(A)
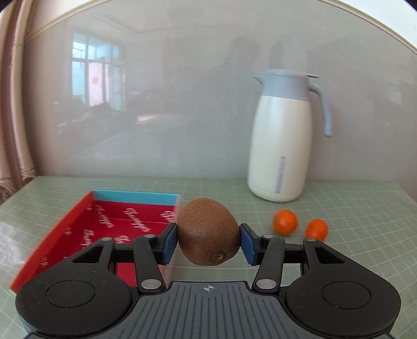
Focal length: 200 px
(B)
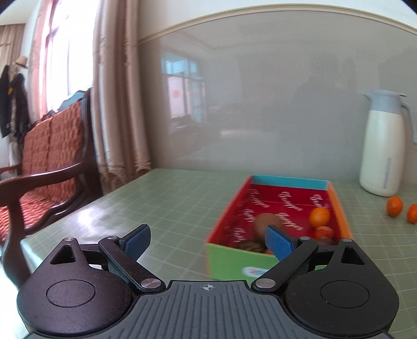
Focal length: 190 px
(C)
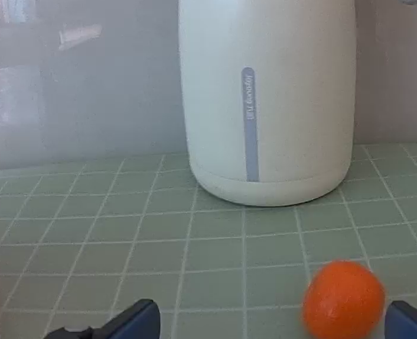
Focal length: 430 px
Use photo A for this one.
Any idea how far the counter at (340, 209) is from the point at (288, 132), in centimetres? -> 20.6 centimetres
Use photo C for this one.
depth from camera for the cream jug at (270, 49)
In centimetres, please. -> 26.4 centimetres
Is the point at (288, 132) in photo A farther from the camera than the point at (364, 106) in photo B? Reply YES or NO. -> NO
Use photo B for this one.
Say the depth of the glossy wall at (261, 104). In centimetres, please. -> 53.3 centimetres
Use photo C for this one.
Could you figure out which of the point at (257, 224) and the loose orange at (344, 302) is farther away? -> The point at (257, 224)
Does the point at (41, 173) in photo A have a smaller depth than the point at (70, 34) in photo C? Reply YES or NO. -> NO
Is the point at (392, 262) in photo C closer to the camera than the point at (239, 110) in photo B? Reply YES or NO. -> YES
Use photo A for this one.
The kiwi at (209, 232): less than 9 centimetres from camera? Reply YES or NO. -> NO
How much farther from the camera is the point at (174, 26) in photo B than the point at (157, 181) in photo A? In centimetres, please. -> 7.4 centimetres
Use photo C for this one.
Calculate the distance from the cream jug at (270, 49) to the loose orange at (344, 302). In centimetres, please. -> 15.8 centimetres
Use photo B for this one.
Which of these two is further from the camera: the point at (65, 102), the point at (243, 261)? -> The point at (65, 102)
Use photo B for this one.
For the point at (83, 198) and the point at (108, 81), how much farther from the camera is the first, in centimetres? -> 15.1 centimetres
